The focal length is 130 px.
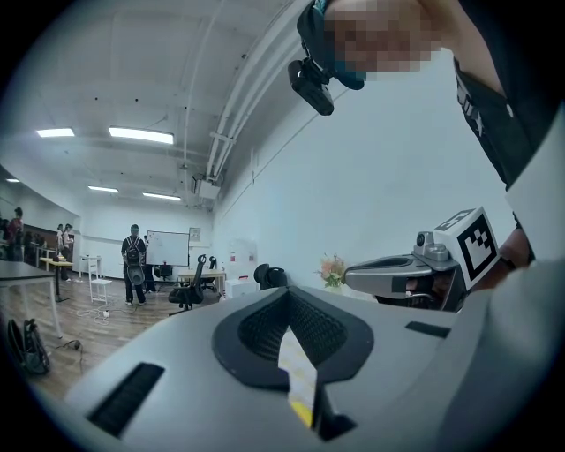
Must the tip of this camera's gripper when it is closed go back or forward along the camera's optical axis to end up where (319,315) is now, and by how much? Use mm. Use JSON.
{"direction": "back", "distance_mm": 45}

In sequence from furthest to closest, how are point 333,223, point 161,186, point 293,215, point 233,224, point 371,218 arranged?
point 161,186 → point 233,224 → point 293,215 → point 333,223 → point 371,218

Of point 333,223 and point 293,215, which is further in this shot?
point 293,215

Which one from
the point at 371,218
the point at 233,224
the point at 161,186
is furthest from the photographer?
the point at 161,186

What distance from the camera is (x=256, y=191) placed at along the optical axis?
1261 mm

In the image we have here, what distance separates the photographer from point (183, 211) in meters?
2.584

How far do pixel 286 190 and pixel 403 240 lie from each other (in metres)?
0.737

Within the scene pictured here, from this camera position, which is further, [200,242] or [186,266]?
[200,242]

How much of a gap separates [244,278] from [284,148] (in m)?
1.166

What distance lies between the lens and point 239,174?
161.5cm

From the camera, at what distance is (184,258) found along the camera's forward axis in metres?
2.008

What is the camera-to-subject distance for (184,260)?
200.0cm

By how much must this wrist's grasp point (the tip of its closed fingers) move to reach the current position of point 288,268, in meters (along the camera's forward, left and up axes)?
(0.750, -0.031, -0.285)

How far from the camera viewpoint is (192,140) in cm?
151.6

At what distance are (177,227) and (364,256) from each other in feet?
10.647

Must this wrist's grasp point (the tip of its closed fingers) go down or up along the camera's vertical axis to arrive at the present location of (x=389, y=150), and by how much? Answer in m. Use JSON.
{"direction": "up", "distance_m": 0.333}

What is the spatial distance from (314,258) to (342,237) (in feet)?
0.659

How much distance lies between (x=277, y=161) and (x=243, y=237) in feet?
2.833

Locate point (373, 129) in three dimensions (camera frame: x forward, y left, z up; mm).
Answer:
(475, -421, 411)

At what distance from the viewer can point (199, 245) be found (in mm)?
2678

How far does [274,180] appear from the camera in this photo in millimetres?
1053

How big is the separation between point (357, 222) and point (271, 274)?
585 millimetres

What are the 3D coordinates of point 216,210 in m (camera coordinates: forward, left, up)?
(2.363, 1.235, 0.148)

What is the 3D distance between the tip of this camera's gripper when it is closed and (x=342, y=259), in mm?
553

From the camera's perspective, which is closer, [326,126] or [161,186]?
[326,126]

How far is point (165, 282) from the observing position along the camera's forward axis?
1753 millimetres

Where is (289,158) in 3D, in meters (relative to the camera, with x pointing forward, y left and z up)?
(0.930, -0.049, 0.440)
